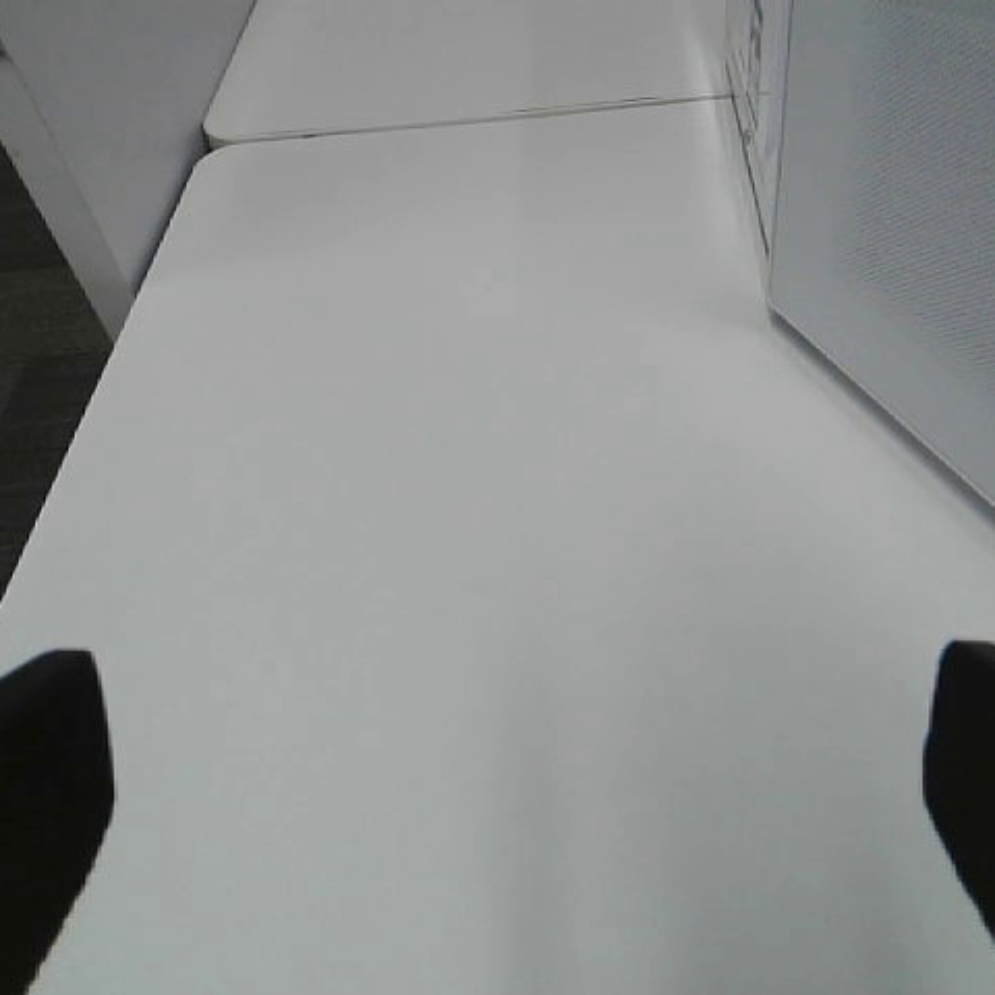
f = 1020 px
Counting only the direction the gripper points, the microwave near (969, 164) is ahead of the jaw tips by 27 centimeters.
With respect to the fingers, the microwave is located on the right.
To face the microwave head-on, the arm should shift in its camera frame up.
